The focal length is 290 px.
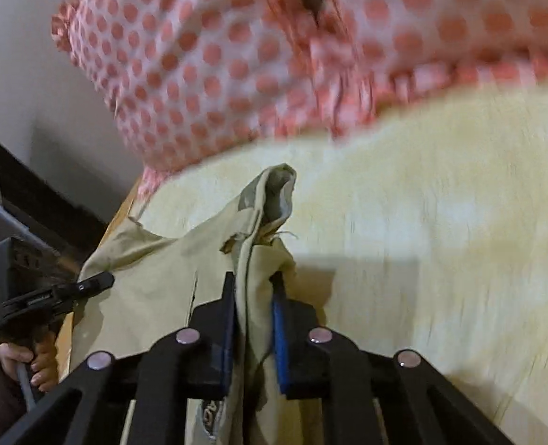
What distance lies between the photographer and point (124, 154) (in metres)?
0.783

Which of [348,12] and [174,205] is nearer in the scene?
[348,12]

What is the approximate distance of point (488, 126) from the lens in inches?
6.50

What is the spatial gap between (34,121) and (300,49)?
1.051 meters

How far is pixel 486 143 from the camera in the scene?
0.527 feet

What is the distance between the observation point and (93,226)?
942 mm

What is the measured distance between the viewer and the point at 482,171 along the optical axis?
15.5 cm

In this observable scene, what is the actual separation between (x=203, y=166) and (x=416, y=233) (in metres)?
0.351

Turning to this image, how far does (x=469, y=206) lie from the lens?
0.151 metres

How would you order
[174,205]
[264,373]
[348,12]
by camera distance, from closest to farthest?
[264,373] → [348,12] → [174,205]

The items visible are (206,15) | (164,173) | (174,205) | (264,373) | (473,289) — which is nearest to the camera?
(264,373)

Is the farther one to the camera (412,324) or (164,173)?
(164,173)

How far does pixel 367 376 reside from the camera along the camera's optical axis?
0.210 feet

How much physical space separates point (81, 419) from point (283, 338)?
0.060 metres

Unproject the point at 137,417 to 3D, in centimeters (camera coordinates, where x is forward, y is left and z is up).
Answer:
(4.8, 2.9, -4.3)

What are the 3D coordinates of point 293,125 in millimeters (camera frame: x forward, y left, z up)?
(301, -22, 103)

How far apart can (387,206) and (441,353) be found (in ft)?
0.353

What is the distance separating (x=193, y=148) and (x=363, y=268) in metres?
0.335

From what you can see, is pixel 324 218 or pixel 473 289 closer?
pixel 473 289

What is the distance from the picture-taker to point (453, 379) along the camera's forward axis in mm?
106

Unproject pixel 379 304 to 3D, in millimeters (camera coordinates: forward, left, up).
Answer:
(156, -61, -47)

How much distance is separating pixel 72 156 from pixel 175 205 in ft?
2.683

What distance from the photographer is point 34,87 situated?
1.983ft
